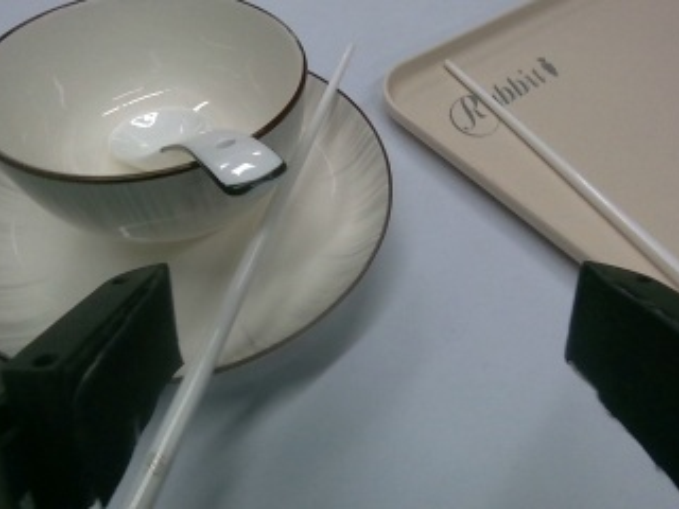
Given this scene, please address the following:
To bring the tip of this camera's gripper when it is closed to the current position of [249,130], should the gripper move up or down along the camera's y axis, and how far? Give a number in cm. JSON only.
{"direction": "up", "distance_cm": 6.0}

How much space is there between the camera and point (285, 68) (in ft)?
0.583

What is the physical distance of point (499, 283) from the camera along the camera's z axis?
0.207m

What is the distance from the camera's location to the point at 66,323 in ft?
0.224

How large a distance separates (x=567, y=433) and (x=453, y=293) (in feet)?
0.221

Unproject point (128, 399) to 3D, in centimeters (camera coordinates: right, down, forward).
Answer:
(-3.4, 2.3, 7.2)

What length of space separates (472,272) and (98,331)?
0.563 ft

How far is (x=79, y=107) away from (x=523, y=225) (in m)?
0.208

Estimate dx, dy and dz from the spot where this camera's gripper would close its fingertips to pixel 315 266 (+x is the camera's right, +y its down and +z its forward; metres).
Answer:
(-0.017, -0.002, 0.081)

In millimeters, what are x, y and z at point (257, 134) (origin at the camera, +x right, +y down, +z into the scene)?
(-26, -38, 143)

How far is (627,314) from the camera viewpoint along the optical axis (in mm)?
79

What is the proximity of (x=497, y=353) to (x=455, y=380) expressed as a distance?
0.023 meters

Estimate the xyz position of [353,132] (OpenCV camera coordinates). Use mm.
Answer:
(6, -58, 218)

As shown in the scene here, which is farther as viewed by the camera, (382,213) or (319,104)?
(319,104)

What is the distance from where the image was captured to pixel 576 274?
21.3 cm

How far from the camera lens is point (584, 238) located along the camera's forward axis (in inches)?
8.77

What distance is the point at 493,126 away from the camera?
0.866 ft

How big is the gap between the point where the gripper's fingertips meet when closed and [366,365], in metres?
0.076

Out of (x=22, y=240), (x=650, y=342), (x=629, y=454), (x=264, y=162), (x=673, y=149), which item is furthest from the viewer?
(x=673, y=149)

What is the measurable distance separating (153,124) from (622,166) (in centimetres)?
24.2

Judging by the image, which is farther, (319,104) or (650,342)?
(319,104)

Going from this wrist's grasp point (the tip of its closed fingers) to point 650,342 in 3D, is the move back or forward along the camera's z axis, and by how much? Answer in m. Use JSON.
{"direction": "back", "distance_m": 0.038}

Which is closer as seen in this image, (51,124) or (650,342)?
(650,342)

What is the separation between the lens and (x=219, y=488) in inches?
5.90

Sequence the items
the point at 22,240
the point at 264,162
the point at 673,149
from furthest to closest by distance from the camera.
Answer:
the point at 673,149 > the point at 22,240 > the point at 264,162

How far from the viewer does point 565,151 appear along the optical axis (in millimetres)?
256

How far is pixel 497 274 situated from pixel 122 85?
18.6cm
